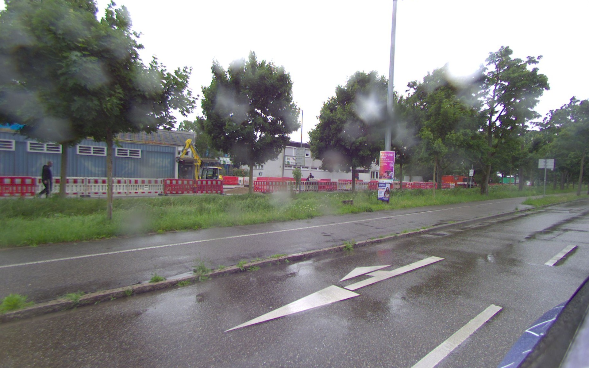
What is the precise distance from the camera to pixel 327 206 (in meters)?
12.5

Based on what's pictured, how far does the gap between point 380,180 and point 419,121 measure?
66.7 ft

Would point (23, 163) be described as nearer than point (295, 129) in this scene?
No

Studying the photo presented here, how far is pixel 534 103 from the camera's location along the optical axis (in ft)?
83.2

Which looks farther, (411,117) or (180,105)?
(411,117)

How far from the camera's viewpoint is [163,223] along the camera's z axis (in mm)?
7785

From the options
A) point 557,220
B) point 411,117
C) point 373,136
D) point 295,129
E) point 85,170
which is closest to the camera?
point 557,220

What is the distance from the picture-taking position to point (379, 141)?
76.4 feet

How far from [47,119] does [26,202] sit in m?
7.64

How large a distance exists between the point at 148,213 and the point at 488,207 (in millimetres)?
16784

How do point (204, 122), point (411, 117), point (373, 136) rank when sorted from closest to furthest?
1. point (204, 122)
2. point (373, 136)
3. point (411, 117)

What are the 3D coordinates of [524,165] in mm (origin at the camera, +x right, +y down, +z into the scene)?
(27000, -1656, 35173)

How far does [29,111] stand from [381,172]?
45.6 ft

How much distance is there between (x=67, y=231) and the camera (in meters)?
6.66

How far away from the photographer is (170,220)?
26.4 ft

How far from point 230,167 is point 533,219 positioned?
142 ft

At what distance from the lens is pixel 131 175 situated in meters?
28.9

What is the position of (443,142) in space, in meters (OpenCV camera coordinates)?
(9.31, -2.24, 18.60)

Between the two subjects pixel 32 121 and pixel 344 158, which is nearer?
pixel 32 121

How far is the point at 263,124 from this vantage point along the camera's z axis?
1769 cm

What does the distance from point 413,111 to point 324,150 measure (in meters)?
10.6

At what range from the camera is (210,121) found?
17.6 meters

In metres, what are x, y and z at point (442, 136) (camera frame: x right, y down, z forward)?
(10.17, -2.81, 20.42)
